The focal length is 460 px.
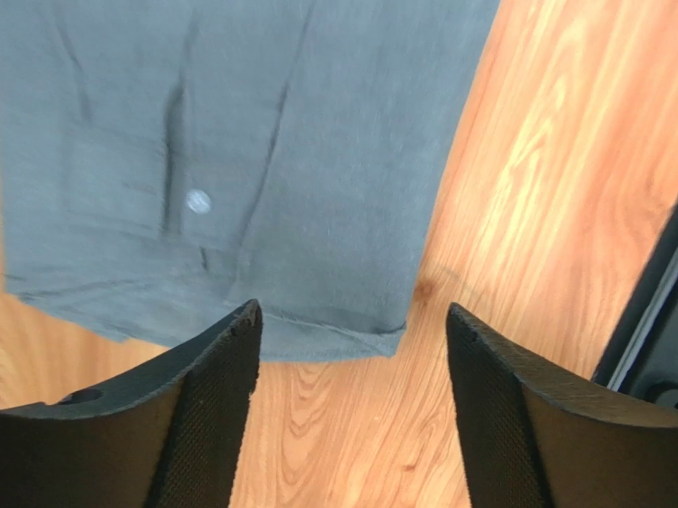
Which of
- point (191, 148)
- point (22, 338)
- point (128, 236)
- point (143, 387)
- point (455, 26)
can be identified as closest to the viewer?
point (143, 387)

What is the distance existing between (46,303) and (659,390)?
0.38 metres

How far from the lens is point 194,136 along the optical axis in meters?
0.24

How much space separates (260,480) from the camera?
32.5cm

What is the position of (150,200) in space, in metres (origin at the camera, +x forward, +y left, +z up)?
(0.253, 0.102, 0.029)

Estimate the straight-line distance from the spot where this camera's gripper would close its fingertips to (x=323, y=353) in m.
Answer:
0.13

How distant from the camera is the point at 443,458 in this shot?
0.30m

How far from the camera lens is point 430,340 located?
277mm

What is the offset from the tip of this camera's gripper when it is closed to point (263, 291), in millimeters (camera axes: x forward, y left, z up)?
(113, 47, -1)

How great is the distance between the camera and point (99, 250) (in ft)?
0.88

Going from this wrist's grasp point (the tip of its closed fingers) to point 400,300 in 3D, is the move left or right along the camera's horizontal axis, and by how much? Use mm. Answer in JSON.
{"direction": "right", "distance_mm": 31}

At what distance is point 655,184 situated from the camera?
236 mm

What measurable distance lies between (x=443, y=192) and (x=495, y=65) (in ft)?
0.22

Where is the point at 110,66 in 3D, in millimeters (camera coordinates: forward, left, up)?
(235, 116, 95)

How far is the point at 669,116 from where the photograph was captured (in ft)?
0.74

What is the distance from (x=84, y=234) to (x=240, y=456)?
179 mm

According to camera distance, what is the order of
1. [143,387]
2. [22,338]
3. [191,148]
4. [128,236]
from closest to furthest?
1. [143,387]
2. [191,148]
3. [128,236]
4. [22,338]

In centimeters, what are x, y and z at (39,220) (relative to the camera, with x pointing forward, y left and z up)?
(26.9, 17.3, 1.9)

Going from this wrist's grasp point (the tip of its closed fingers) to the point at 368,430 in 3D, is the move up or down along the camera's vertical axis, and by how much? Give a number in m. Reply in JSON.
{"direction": "down", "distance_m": 0.097}

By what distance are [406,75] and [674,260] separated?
0.18 m

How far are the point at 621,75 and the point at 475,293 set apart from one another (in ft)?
0.44

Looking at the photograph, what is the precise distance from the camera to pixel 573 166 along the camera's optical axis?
0.778 ft

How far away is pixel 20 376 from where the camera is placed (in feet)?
1.02

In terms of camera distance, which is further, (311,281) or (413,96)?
(311,281)

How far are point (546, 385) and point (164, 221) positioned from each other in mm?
223

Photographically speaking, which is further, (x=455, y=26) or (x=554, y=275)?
(x=554, y=275)
